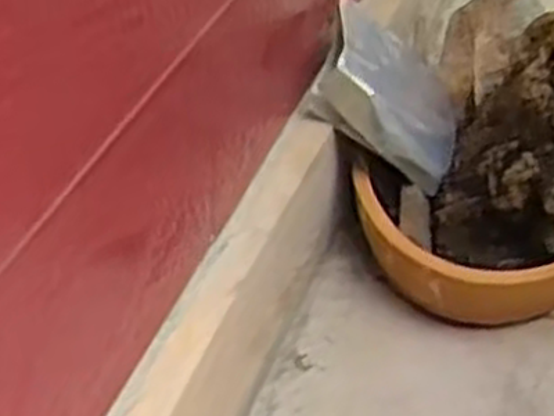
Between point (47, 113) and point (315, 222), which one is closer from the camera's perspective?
point (47, 113)

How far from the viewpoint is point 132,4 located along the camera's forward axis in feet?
2.20

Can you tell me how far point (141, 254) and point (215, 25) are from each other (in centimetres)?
19.1

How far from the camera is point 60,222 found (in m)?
0.64

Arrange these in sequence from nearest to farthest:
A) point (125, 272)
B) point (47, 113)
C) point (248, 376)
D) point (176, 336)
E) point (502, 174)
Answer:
point (47, 113)
point (125, 272)
point (176, 336)
point (248, 376)
point (502, 174)

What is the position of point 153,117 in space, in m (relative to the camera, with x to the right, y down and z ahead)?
(-0.084, -0.062, 0.734)

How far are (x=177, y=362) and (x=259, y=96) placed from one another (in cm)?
27.4

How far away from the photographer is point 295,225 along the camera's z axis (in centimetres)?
100.7

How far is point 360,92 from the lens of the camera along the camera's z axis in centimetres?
105.7

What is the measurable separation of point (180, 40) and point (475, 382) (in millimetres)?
435

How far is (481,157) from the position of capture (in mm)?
1052

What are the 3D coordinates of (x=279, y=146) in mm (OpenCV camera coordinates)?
(2, -59, 1025)

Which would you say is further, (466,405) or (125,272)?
(466,405)

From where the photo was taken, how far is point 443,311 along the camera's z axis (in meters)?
1.02

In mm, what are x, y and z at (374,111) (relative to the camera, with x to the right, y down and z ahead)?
(97, -96, 1064)

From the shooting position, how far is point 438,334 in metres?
1.03

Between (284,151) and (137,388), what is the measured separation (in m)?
0.34

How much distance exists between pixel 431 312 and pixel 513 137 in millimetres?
187

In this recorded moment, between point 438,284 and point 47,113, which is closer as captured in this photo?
point 47,113

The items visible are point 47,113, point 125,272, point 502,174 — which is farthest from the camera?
point 502,174

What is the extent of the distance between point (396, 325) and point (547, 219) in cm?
17.8

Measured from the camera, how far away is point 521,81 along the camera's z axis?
1.02m

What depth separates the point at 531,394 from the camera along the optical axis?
964 mm
